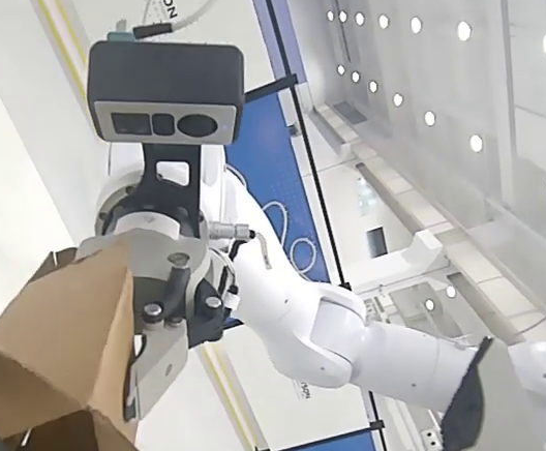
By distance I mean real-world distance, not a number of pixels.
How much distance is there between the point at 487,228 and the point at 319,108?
2.697 m

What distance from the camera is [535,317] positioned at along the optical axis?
5523mm

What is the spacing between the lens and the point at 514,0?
5.239 m

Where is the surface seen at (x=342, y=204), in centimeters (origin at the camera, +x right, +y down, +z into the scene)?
(87.4, -25.0, 654.5)

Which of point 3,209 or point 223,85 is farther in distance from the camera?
point 3,209

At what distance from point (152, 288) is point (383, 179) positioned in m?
6.788

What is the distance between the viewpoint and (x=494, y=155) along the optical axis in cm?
613.9

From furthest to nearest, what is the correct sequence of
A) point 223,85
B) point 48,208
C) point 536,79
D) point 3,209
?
1. point 536,79
2. point 48,208
3. point 3,209
4. point 223,85

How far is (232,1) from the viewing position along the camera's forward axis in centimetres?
288.7

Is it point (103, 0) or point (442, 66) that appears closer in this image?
point (103, 0)

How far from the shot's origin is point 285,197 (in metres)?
3.353

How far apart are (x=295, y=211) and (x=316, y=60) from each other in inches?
174.47

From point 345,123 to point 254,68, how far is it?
4.333 m

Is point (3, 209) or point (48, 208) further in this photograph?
point (48, 208)

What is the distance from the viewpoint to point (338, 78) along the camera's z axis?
24.046 ft

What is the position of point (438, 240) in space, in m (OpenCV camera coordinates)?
(2.093, 0.205, 6.544)

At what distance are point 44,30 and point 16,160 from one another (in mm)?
2437

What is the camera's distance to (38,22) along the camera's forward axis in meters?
2.645

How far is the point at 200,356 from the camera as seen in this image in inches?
138.54

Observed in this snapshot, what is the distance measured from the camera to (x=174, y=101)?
0.708 feet

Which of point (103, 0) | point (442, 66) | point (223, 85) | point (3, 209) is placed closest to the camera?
point (223, 85)

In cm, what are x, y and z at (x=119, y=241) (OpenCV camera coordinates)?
(-8.1, 0.8, 25.9)

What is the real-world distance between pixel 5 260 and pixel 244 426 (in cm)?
382.5
